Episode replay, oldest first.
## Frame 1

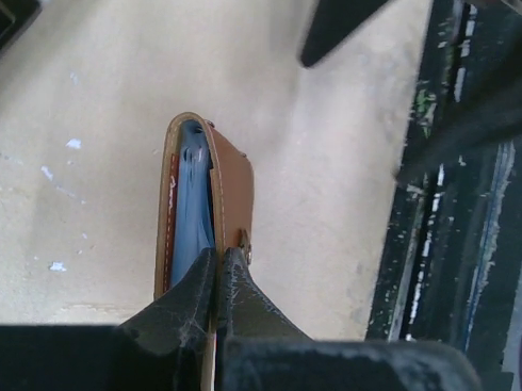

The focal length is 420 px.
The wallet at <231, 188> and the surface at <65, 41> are 6 in apart.
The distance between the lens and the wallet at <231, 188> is 6 in.
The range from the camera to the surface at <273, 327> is 3 in.
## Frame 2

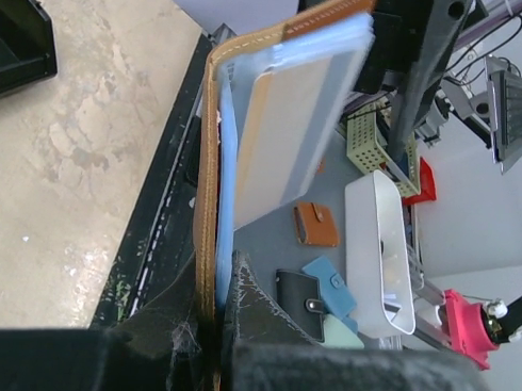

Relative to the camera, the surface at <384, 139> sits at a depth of 42 in.
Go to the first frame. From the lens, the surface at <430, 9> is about 13 in away.
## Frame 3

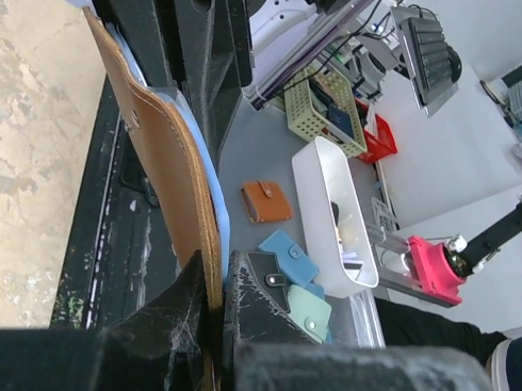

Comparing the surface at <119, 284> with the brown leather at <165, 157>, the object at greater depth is the surface at <119, 284>.
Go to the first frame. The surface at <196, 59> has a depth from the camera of 10 in.
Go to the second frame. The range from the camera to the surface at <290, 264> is 27 in.
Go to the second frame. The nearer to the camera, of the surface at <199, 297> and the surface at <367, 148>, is the surface at <199, 297>.
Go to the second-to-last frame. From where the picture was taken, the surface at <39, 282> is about 16 in away.
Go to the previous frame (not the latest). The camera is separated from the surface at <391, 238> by 35 in.
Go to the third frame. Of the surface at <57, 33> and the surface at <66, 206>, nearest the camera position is the surface at <66, 206>.
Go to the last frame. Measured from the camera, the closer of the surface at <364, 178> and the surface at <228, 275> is the surface at <228, 275>.
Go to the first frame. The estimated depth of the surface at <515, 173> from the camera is 14 in.
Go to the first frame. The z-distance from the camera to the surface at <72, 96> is 9 in.
